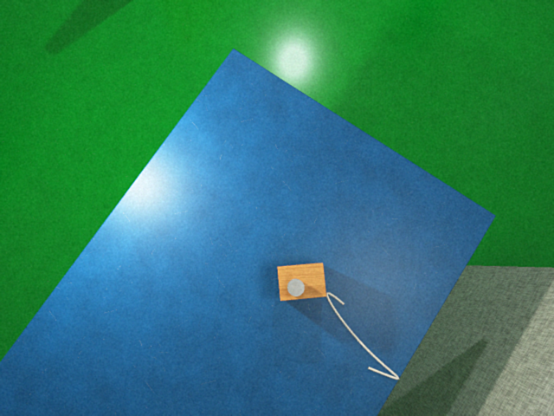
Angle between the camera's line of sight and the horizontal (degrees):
82
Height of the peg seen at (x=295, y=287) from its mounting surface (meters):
0.017
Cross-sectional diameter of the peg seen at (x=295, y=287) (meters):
0.033
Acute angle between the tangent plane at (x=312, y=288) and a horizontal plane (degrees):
0
